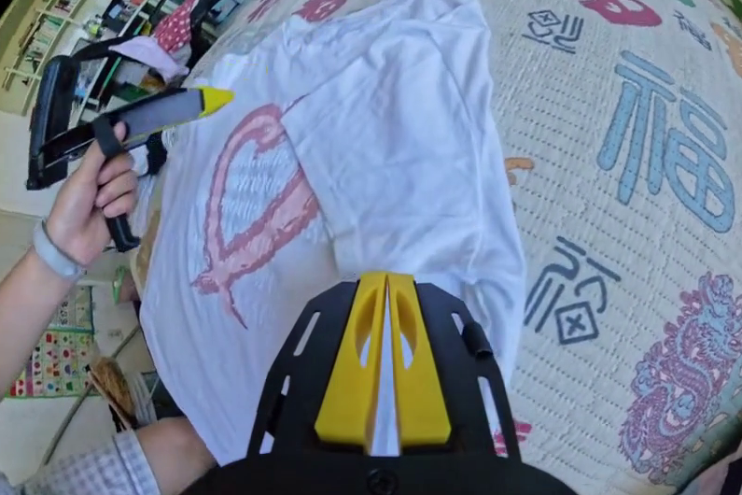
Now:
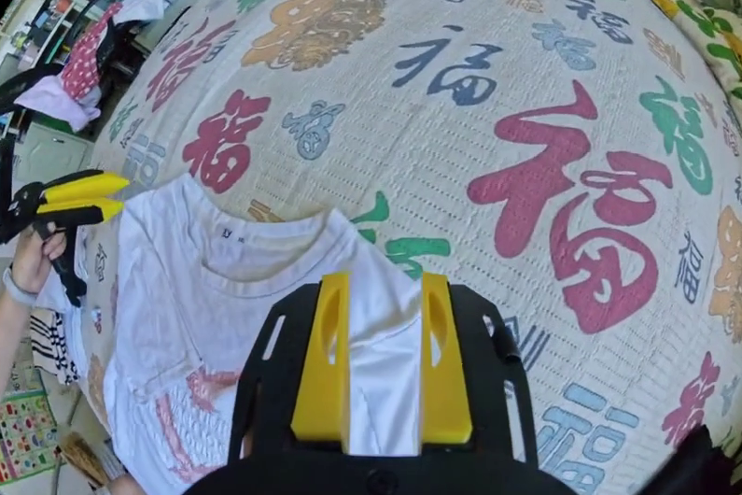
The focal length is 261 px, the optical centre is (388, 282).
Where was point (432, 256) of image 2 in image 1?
out of view
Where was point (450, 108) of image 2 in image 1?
out of view
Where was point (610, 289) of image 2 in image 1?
[622, 9]
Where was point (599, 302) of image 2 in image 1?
[616, 12]
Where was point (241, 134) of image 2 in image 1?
out of view
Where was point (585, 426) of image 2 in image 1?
[668, 93]
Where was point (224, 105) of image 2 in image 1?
out of view
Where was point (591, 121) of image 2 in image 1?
out of view
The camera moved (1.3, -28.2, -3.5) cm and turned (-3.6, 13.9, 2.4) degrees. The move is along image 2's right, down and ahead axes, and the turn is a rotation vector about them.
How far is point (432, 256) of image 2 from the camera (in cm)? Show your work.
In image 1: out of view, so can't triangulate
Depth ≈ 18.5 cm
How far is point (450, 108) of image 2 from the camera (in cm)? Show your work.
In image 1: out of view, so can't triangulate
Depth ≈ 18.4 cm
